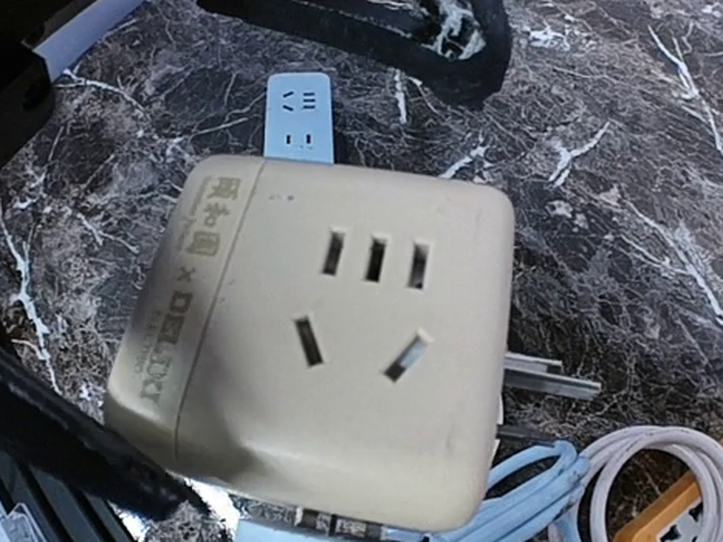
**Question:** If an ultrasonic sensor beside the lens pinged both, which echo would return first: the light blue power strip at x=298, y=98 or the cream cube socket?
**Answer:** the cream cube socket

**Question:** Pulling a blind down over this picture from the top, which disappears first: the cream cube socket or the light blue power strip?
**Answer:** the light blue power strip

